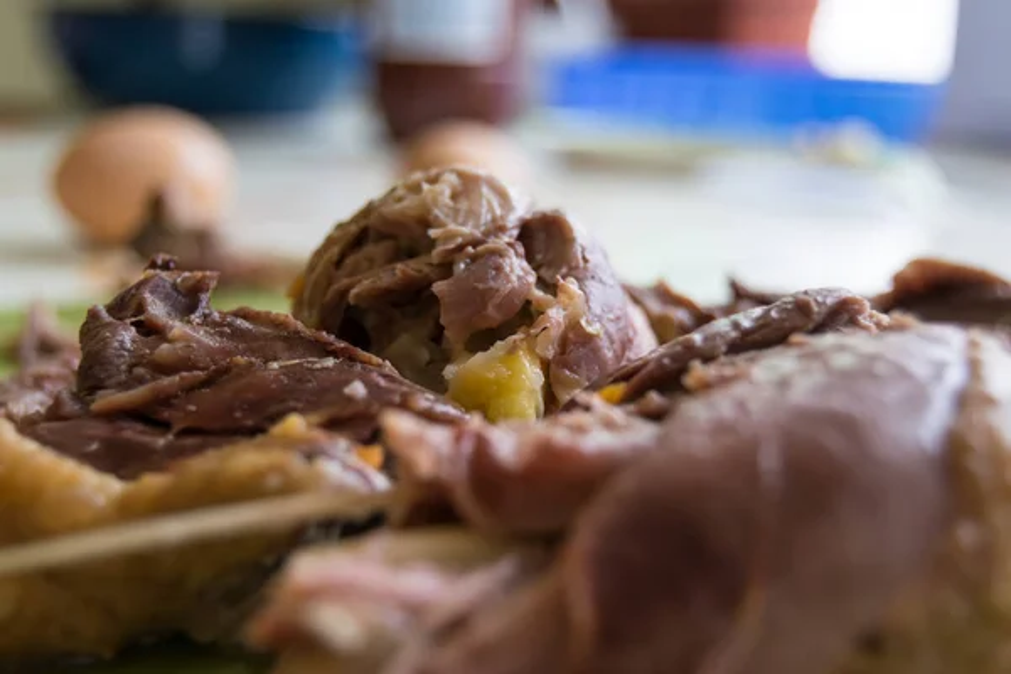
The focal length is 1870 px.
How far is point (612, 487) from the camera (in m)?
0.549
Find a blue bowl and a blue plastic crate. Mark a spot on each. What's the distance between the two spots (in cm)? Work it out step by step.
Blue bowl: at (208, 58), depth ≈ 135.1 cm
Blue plastic crate: at (730, 91), depth ≈ 138.6 cm
Difference in the image plane ≈ 38.2 cm
Depth difference = 138.6 - 135.1 = 3.5 cm
Total distance = sqrt(difference in the image plane^2 + depth difference^2) = sqrt(38.2^2 + 3.5^2) = 38.4 cm
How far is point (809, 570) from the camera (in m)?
0.544
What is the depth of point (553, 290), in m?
0.627
